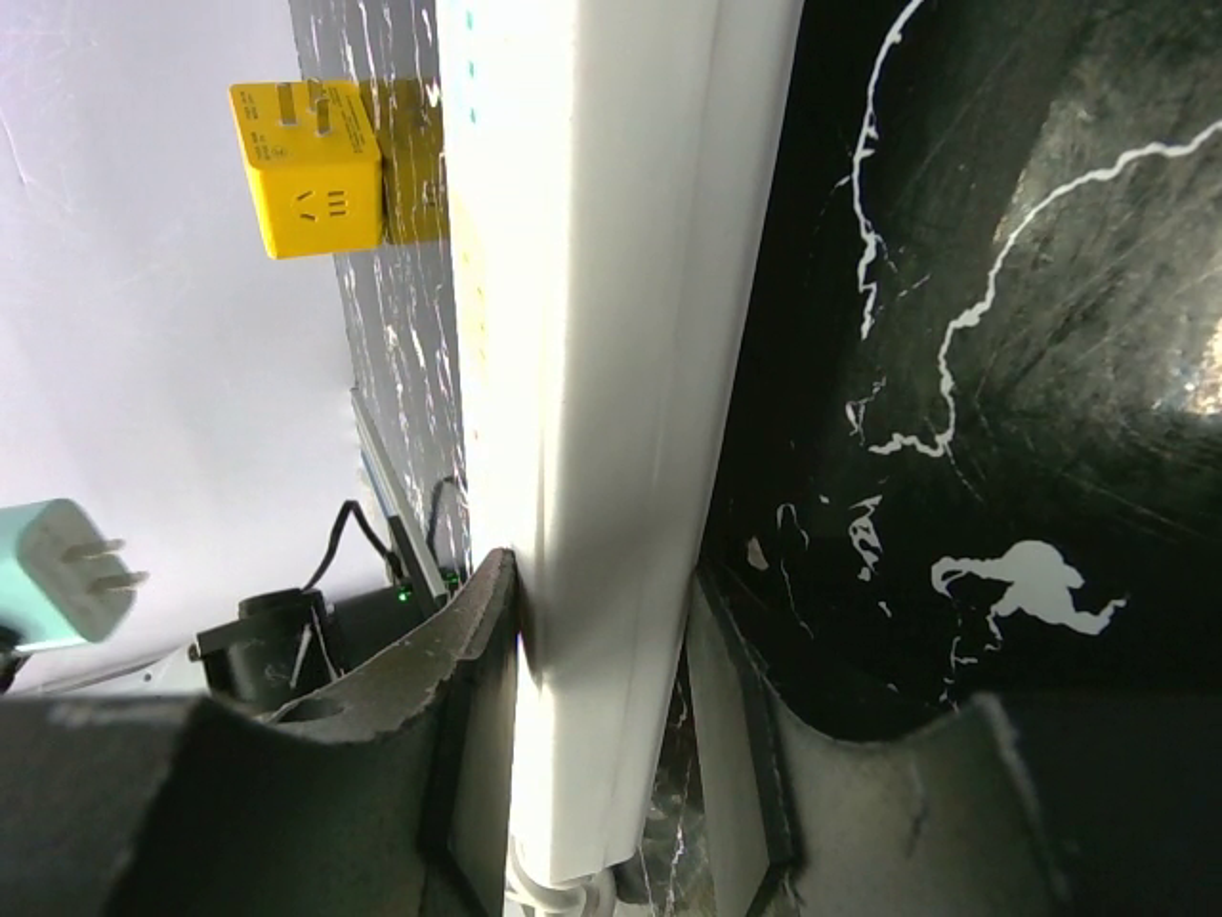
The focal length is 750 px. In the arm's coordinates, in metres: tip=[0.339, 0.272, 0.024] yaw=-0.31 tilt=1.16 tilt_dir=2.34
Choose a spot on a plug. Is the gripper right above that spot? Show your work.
Plug: at (65, 581)
Going straight down, the gripper lands at: (688, 542)
Offset right in the picture ≈ -0.116 m
Offset up in the picture ≈ -0.036 m
Picture right, in the arm's axes = (cos(yaw), sin(yaw)) = (cos(-0.31), sin(-0.31)) = (0.952, -0.305)
Picture up, in the arm's axes = (-sin(yaw), cos(yaw)) = (0.305, 0.952)
Move = offset right × picture right + offset up × picture up = -0.116 × (0.952, -0.305) + (-0.036) × (0.305, 0.952) = (-0.121, 0.001) m
Goal = tip + move = (0.339, 0.272) + (-0.121, 0.001) = (0.218, 0.273) m
Distance to move = √((-0.121)² + 0.001²) = 0.121 m
Lined up (within 0.02 m)? 0.121 ≥ 0.02, so no
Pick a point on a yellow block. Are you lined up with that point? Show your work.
Yellow block: at (312, 157)
Going straight down, the gripper lands at: (688, 542)
Offset right in the picture ≈ -0.284 m
Offset up in the picture ≈ 0.070 m
Picture right, in the arm's axes = (cos(yaw), sin(yaw)) = (cos(-0.31), sin(-0.31)) = (0.952, -0.305)
Picture up, in the arm's axes = (-sin(yaw), cos(yaw)) = (0.305, 0.952)
Move = offset right × picture right + offset up × picture up = -0.284 × (0.952, -0.305) + 0.070 × (0.305, 0.952) = (-0.249, 0.153) m
Goal = tip + move = (0.339, 0.272) + (-0.249, 0.153) = (0.090, 0.425) m
Distance to move = √((-0.249)² + 0.153²) = 0.292 m
Lined up (within 0.02 m)? 0.292 ≥ 0.02, so no
